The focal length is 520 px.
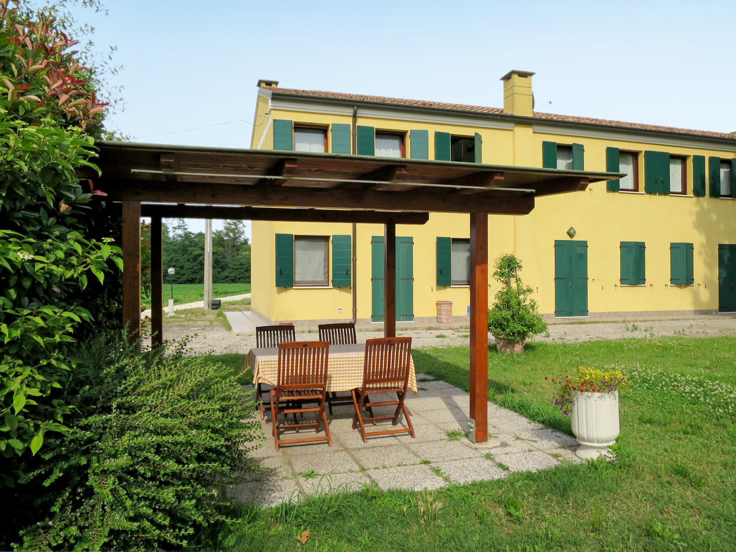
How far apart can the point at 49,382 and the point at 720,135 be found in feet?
73.7

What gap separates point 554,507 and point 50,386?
121 inches

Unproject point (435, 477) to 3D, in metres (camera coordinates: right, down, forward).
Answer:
(0.52, 1.54, 3.99)

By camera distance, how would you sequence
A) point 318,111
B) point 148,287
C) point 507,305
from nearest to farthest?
point 148,287 → point 507,305 → point 318,111

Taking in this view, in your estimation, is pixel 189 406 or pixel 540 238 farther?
pixel 540 238

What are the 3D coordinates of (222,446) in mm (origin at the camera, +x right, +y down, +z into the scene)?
(-785, 921, 2812)

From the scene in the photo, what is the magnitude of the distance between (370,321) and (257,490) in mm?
10896

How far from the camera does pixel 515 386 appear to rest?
7.11 metres

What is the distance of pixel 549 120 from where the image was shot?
16141 mm

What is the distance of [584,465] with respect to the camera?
4117 mm

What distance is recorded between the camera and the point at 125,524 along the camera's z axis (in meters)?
2.26

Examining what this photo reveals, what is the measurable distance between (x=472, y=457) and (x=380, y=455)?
2.57 feet

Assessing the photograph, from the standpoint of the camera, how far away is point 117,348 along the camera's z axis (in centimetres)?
313

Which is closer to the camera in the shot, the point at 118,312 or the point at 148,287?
the point at 118,312

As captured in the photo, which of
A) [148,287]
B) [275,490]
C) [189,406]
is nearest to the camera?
[189,406]

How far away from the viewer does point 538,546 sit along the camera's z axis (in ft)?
9.67

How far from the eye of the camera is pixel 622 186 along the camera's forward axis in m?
17.5

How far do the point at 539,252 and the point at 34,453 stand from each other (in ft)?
52.1

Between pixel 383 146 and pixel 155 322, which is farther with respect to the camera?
pixel 383 146

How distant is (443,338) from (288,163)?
369 inches

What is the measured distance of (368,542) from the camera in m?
2.98

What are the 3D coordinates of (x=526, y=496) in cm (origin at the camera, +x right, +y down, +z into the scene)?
(110, 153, 362)

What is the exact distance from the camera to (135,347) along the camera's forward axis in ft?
11.0
